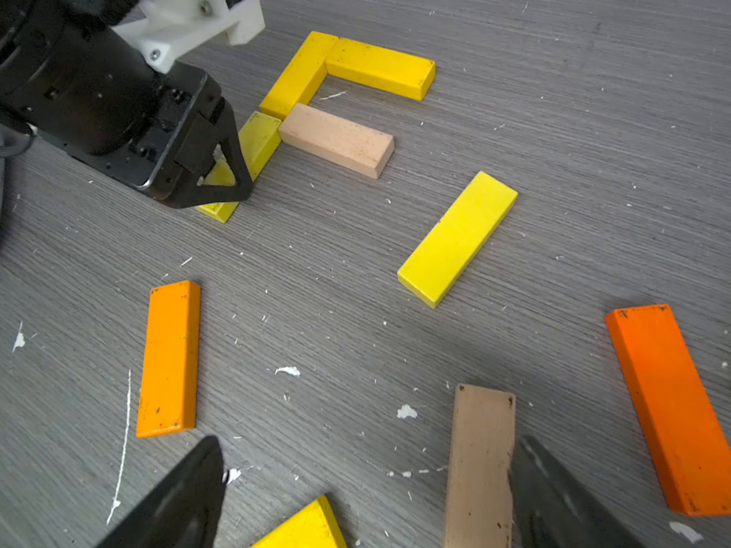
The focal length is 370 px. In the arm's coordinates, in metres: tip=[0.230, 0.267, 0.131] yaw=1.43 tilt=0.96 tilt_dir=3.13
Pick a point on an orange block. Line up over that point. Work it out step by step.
Orange block: pixel (701, 480)
Going straight down, the gripper lands at: (416, 453)
Gap right in the image: about 0.129 m
Gap up in the image: about -0.009 m
Image right, in the arm's axes = (cos(yaw), sin(yaw)) = (cos(1.43), sin(1.43)) = (0.140, 0.990)
Image up, in the arm's axes = (-sin(yaw), cos(yaw)) = (-0.990, 0.140)
Move = gap right * image right + gap up * image up = 0.129 * (0.140, 0.990) + (-0.009) * (-0.990, 0.140) = (0.027, 0.126) m
New position = tip + move = (0.230, 0.267) + (0.027, 0.126) = (0.257, 0.393) m
Length of the move = sqrt(0.027^2 + 0.126^2) = 0.129 m
Already lined up (within 0.02 m)? 0.129 >= 0.02, so no
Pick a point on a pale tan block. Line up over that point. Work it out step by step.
Pale tan block: pixel (358, 147)
Going straight down, the gripper lands at: (416, 453)
Gap right in the image: about -0.033 m
Gap up in the image: about 0.186 m
Image right, in the arm's axes = (cos(yaw), sin(yaw)) = (cos(1.43), sin(1.43)) = (0.140, 0.990)
Image up, in the arm's axes = (-sin(yaw), cos(yaw)) = (-0.990, 0.140)
Move = gap right * image right + gap up * image up = -0.033 * (0.140, 0.990) + 0.186 * (-0.990, 0.140) = (-0.189, -0.007) m
New position = tip + move = (0.230, 0.267) + (-0.189, -0.007) = (0.041, 0.260) m
Length of the move = sqrt((-0.189)^2 + (-0.007)^2) = 0.189 m
Already lined up (within 0.02 m)? 0.189 >= 0.02, so no
